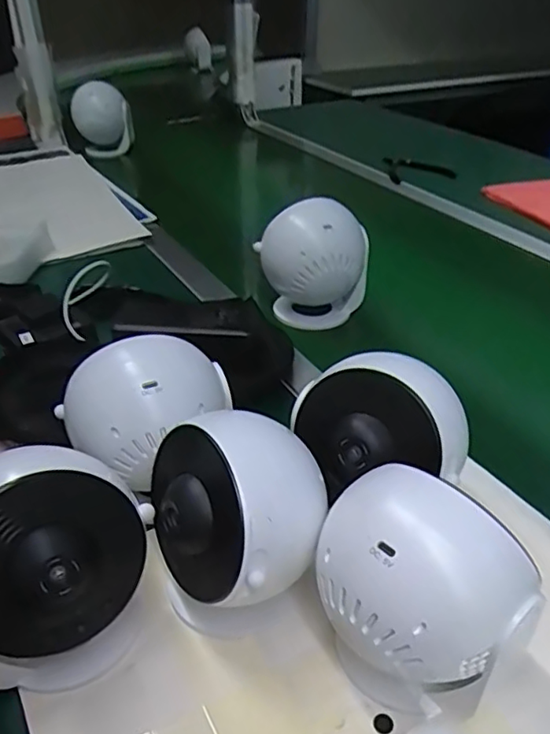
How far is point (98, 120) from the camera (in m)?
1.08
